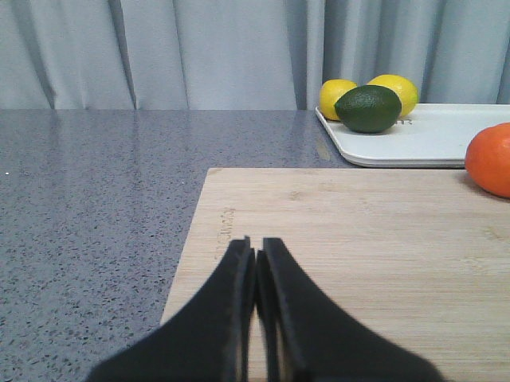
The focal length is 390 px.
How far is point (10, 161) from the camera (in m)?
0.45
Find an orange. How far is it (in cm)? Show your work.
Location: (490, 159)
Edge pixels: (487, 128), (487, 191)
Size in pixels = 191 - 128 = 63 px
True size ~ 5.4 cm
Distance = focal length * true size / size in pixels = 390 * 5.4 / 63 = 33.4 cm
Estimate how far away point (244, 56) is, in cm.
65.7
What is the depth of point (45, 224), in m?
0.32
